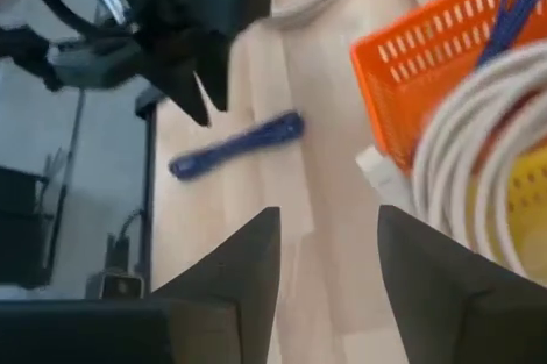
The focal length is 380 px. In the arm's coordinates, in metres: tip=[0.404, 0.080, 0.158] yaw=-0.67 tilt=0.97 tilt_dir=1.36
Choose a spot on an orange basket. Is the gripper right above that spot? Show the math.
Orange basket: pixel (414, 59)
Where the gripper would land: (457, 289)
Gap right in the picture: about 0.004 m
Gap up in the picture: about 0.161 m
Picture right, in the arm's axes = (cos(yaw), sin(yaw)) = (cos(-0.67), sin(-0.67)) = (0.784, -0.621)
Picture up, in the arm's axes = (-sin(yaw), cos(yaw)) = (0.621, 0.784)
Move = gap right * picture right + gap up * picture up = 0.004 * (0.784, -0.621) + 0.161 * (0.621, 0.784) = (0.103, 0.124) m
New position = tip + move = (0.404, 0.080) + (0.103, 0.124) = (0.507, 0.204) m
Distance to move = sqrt(0.103^2 + 0.124^2) = 0.161 m
Lined up (within 0.02 m)? 0.161 >= 0.02, so no
